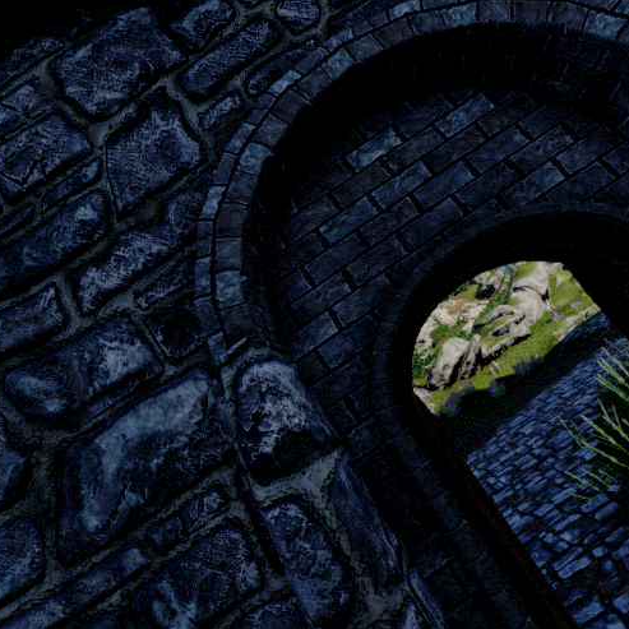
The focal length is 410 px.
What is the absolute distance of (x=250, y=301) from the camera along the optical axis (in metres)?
2.47

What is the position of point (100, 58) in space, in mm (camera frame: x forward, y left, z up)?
(3079, 1647, 1985)

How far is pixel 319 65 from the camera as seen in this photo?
2.58 metres

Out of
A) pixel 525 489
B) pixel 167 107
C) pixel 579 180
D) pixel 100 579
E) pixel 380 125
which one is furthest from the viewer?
pixel 525 489

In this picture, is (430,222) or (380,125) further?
(380,125)

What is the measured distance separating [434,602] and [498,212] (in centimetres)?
242

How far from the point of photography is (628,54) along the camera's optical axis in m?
2.23

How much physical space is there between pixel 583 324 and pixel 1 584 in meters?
18.0

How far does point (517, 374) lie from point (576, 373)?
4.47m

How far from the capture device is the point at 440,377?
17.8 meters

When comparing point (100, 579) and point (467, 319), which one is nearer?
point (100, 579)

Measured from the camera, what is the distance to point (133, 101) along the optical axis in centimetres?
294

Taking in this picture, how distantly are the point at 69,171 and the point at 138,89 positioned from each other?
78cm

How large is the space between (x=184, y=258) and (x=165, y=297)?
275 mm

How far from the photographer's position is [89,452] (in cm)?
252

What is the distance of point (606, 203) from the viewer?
100.0 inches

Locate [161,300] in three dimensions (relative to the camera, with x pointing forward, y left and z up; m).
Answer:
(2.61, 0.95, 0.10)

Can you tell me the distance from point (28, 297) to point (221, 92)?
6.27 feet

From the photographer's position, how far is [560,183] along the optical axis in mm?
2716

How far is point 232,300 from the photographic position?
7.95ft

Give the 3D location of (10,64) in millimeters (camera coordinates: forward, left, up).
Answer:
(3246, 2435, 2020)

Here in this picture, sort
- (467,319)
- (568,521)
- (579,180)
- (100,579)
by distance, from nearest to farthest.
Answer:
(100,579)
(579,180)
(568,521)
(467,319)

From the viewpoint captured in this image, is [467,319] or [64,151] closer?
[64,151]
